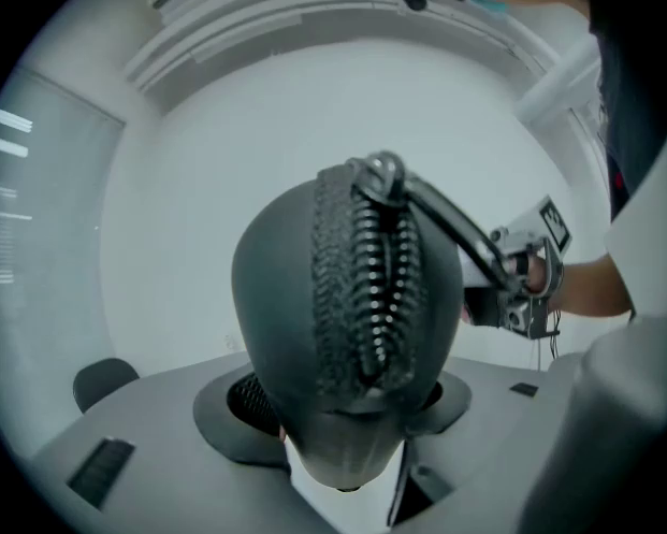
Q: From this vantage point, how far off is point (208, 228)?
A: 24.9 in
Q: depth of point (232, 182)
A: 24.6 in
Q: From the camera, how far is point (314, 169)?
A: 23.4 in
Q: From where this photo was taken, how far away is point (214, 254)?
A: 24.8 in
Q: Tell me the distance from the viewpoint to point (332, 141).
A: 23.1 in
Q: How far does the camera sit from point (204, 230)?
A: 25.0 in
Q: Say the depth of point (277, 161).
A: 23.9 in
